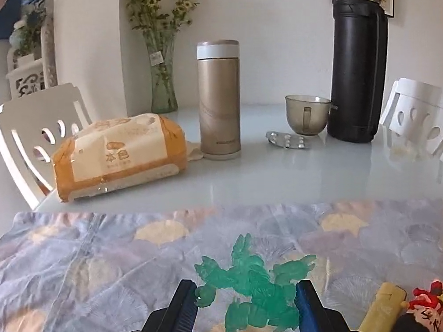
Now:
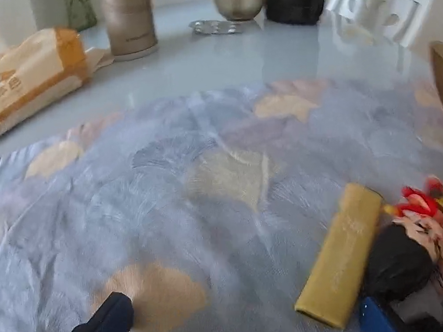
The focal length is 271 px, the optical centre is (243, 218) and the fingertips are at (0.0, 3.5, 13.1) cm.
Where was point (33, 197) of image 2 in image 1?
[146, 257]
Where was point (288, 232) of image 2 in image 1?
[341, 311]
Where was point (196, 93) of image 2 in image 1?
[279, 205]
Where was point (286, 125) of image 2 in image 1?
[343, 238]
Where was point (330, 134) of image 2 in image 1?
[374, 246]
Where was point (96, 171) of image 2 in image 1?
[203, 251]
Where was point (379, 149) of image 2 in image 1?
[408, 258]
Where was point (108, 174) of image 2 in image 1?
[214, 255]
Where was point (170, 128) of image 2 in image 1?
[260, 230]
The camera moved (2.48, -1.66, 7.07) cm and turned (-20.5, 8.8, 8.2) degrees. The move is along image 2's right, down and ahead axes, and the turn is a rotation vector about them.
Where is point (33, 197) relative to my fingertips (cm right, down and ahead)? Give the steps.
Same point in image 1: (146, 257)
Lens distortion: too large to triangulate
Estimated depth ≈ 15.0 cm
Right of the camera ≈ -14.9 cm
Down from the camera ≈ -1.5 cm
From the fingertips = (right, down, depth) - fingertips = (-14.9, -1.5, 15.0) - (0.0, 3.5, 13.1) = (-14.9, -5.0, 1.9) cm
Between the fingers? no
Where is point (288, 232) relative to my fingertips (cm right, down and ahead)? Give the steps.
Same point in image 1: (341, 311)
Lens distortion: too large to triangulate
Estimated depth ≈ 13.7 cm
Right of the camera = (x - centre x) × depth / focal length = (288 - 243) × 13.7 / 271 = 2.3 cm
Down from the camera = (y - centre y) × depth / focal length = (232 - 218) × 13.7 / 271 = 0.7 cm
From the fingertips = (right, down, depth) - fingertips = (2.3, 0.7, 13.7) - (0.0, 3.5, 13.1) = (2.3, -2.8, 0.6) cm
Between the fingers? no
